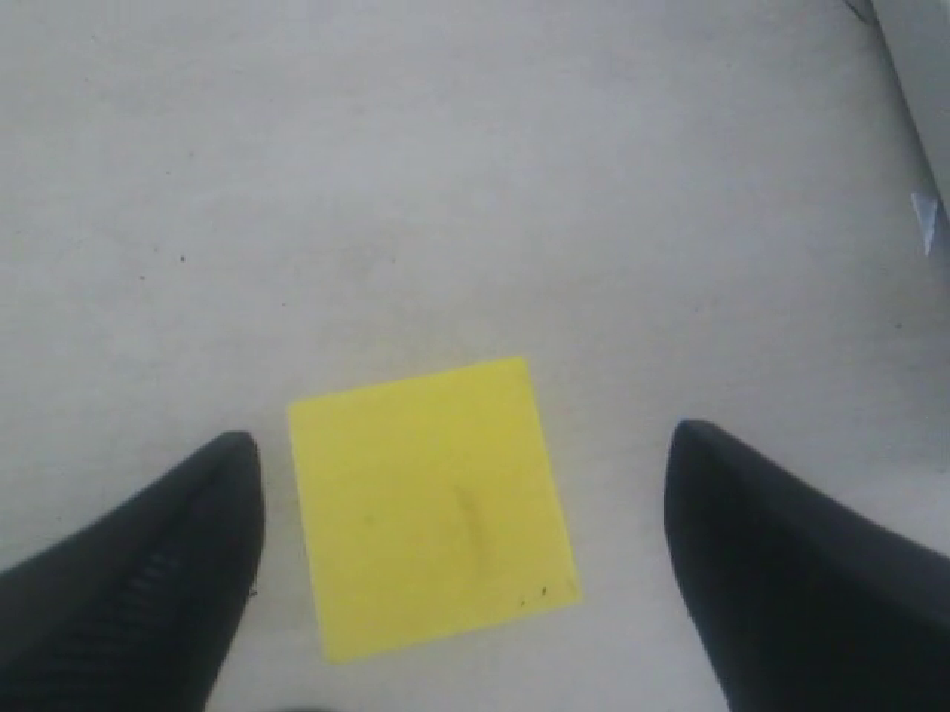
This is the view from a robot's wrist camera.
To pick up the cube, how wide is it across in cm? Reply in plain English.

The true width of the cube is 5.8 cm.

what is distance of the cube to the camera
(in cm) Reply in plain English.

Measured from the camera, the cube is 16.6 cm away.

